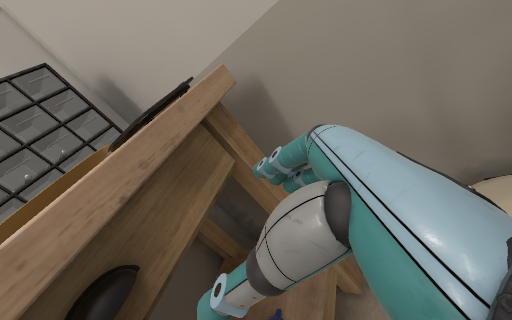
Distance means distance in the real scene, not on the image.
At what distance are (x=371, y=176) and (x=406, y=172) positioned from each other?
0.011 meters

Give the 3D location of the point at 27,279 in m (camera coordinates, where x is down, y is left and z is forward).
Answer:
(0.099, 0.190, 0.175)

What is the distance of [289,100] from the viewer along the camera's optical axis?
0.570m

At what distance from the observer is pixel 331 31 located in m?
0.436

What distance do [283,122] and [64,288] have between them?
0.550 m

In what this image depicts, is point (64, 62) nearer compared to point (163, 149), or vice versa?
point (163, 149)

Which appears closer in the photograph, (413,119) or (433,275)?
(433,275)

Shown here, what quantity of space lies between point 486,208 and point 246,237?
1.214 meters

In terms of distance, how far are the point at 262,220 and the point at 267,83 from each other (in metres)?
0.708

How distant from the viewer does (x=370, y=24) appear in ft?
1.337

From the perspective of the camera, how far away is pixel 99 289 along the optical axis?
9.41 inches

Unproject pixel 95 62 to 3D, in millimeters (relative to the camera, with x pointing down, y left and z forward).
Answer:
(-328, 540, 709)

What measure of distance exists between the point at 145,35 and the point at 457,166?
897mm

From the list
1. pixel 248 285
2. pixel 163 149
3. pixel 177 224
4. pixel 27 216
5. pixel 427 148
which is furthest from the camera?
pixel 427 148

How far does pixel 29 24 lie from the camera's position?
69.2 cm

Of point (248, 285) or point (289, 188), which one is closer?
point (248, 285)

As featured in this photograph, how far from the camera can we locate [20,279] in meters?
0.173

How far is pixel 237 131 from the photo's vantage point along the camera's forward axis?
0.493 meters

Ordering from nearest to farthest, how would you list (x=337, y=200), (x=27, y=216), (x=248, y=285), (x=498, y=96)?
(x=337, y=200) < (x=248, y=285) < (x=27, y=216) < (x=498, y=96)

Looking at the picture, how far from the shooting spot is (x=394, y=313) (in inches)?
2.28

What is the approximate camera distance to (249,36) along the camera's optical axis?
494 millimetres

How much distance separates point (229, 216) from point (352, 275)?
63.5 centimetres

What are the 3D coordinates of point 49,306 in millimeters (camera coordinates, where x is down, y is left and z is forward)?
(150, 212, 217)
